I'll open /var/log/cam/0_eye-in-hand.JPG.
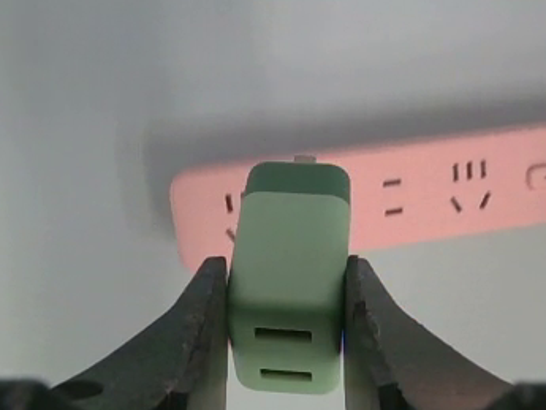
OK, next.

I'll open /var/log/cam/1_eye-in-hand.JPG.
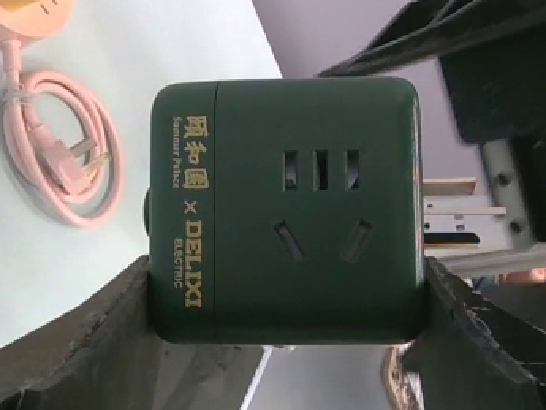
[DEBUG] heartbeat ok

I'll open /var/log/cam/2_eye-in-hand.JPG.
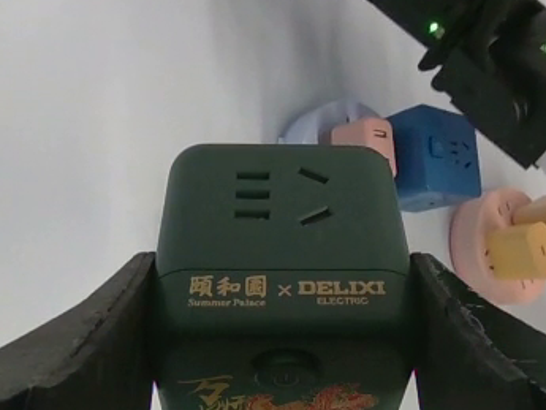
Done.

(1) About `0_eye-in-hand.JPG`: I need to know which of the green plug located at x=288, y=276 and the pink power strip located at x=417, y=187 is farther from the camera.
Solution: The more distant is the pink power strip.
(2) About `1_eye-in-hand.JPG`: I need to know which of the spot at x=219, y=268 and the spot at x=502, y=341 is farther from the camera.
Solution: I'd go with the spot at x=219, y=268.
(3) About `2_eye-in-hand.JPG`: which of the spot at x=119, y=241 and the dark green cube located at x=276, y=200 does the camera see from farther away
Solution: The spot at x=119, y=241, it's more distant.
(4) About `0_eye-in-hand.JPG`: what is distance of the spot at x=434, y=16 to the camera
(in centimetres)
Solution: Depth: 27.4 cm.
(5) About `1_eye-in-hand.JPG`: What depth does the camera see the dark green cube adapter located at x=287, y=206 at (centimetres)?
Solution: It's 12.3 cm away.
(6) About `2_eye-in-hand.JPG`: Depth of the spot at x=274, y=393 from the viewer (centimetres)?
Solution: It's about 13.0 cm away.
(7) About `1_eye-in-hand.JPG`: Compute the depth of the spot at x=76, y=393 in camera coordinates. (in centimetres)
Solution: About 8.2 cm from the camera.
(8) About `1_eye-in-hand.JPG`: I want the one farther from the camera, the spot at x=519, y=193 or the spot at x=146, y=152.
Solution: The spot at x=146, y=152.
